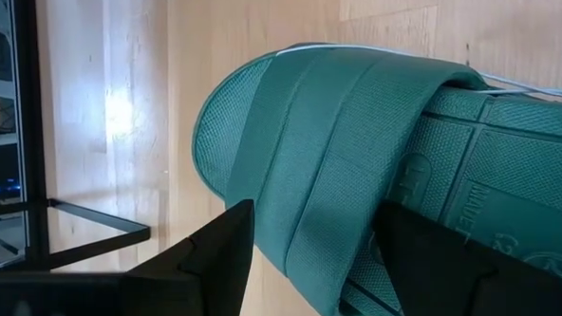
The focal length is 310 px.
the strap near [306, 151] distance to camera:
11 centimeters.
the spot at pixel [232, 181] distance from lens:
14 centimeters.
the spot at pixel [315, 285] range from camera:
11 centimeters.
range to the spot at pixel [346, 105]:
11 centimeters.
the spot at pixel [447, 138] depth value:
9 centimeters.
